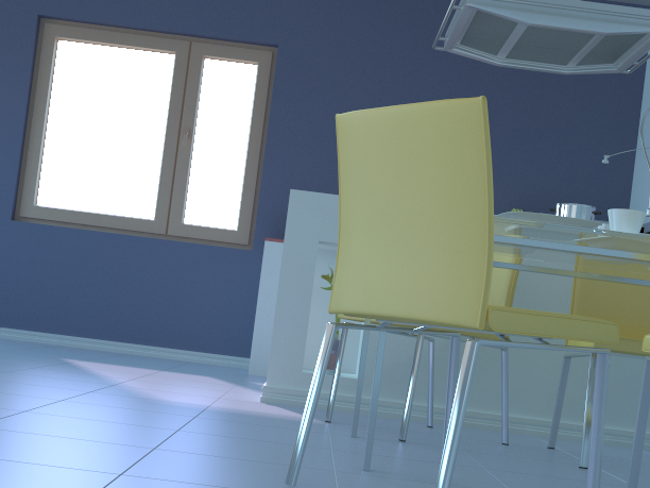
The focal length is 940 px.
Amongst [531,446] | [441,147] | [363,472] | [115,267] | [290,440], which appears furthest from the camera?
[115,267]

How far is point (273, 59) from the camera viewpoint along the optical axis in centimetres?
589

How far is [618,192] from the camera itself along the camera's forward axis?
5.78 metres

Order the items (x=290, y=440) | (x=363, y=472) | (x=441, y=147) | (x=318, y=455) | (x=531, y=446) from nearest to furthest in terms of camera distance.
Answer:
(x=441, y=147) < (x=363, y=472) < (x=318, y=455) < (x=290, y=440) < (x=531, y=446)

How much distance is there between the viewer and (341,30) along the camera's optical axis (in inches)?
230

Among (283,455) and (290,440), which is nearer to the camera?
(283,455)

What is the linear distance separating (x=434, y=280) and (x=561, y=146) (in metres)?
4.45

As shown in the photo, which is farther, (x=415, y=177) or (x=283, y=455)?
(x=283, y=455)

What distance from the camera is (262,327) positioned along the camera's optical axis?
5.08m

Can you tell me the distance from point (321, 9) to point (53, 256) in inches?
87.3

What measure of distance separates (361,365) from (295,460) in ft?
3.24

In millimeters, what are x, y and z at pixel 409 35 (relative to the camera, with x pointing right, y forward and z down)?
(515, 5847, -1264)

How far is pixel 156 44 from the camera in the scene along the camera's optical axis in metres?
5.86

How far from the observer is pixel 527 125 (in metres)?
5.81

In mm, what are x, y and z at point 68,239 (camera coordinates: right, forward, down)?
(-1553, 5710, -24)

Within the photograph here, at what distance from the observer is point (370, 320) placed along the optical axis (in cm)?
271

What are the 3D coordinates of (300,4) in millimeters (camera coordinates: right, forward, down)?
(-153, 5856, -1452)

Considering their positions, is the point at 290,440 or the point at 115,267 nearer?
the point at 290,440

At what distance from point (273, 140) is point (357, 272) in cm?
413

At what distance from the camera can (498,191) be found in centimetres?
577

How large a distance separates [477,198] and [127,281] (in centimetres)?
441

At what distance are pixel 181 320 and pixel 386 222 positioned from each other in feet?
13.6

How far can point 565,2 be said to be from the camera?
363 cm
